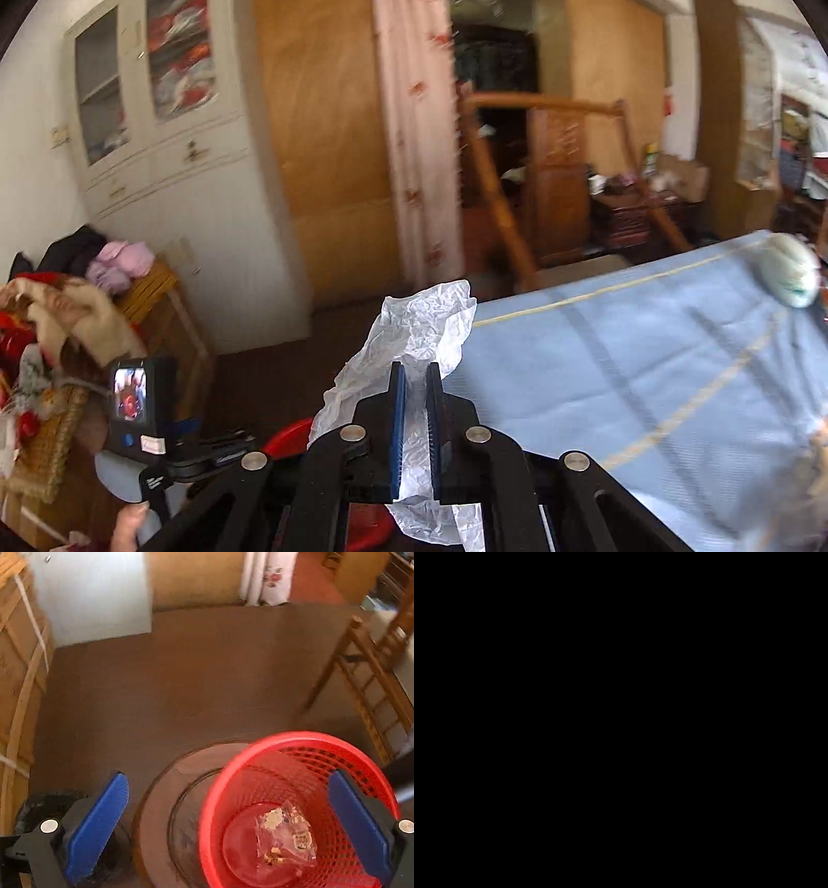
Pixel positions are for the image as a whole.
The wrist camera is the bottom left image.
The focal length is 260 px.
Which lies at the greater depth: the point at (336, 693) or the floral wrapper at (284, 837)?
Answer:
The point at (336, 693)
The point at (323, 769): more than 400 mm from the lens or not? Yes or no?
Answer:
No
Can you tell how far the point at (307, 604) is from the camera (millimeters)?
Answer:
1395 mm
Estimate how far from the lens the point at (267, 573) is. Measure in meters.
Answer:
1.290 m
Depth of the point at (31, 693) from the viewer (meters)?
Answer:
0.810 m
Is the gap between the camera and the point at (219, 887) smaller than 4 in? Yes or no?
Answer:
No
